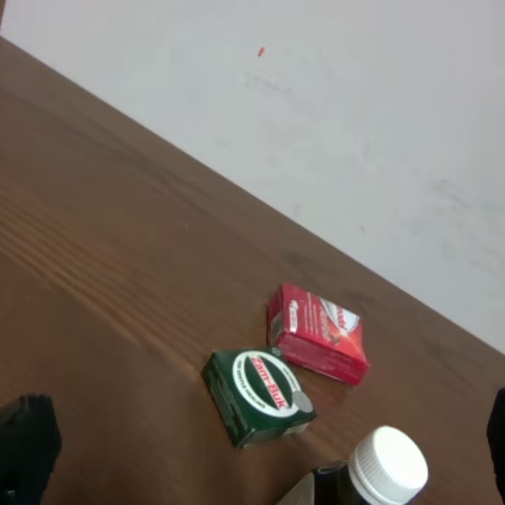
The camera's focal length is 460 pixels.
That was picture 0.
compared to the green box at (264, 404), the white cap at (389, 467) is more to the right in this shot.
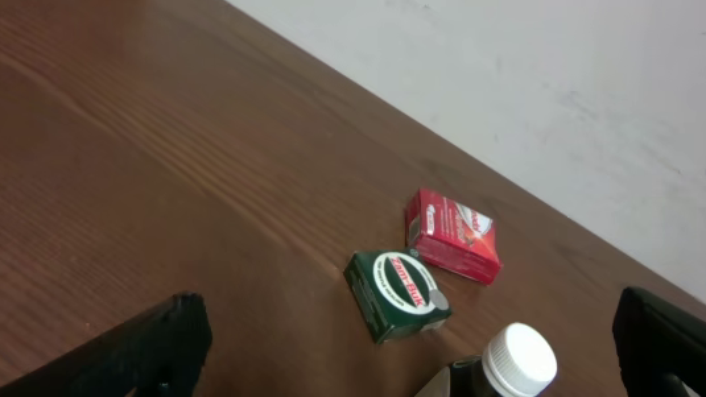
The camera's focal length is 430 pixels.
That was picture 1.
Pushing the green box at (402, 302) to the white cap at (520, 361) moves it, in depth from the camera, closer
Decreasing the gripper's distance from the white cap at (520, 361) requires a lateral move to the right.
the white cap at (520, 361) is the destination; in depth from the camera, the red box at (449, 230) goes closer
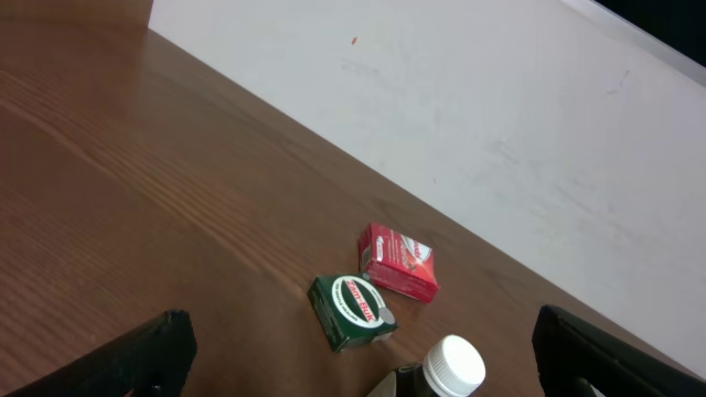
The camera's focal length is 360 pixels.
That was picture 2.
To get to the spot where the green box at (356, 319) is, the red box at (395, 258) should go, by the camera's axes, 41 mm to the left, 37 mm down and 83 mm back.
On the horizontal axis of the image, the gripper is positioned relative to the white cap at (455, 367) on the left.
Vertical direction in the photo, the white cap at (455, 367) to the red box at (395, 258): up.
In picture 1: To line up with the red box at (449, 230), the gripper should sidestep right.
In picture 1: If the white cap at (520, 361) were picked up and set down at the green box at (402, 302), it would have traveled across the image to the left.
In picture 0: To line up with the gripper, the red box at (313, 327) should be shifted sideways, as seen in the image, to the left.
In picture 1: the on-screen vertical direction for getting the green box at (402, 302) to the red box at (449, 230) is up
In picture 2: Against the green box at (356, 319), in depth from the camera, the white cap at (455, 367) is closer.
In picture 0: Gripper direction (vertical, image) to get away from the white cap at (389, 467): up.
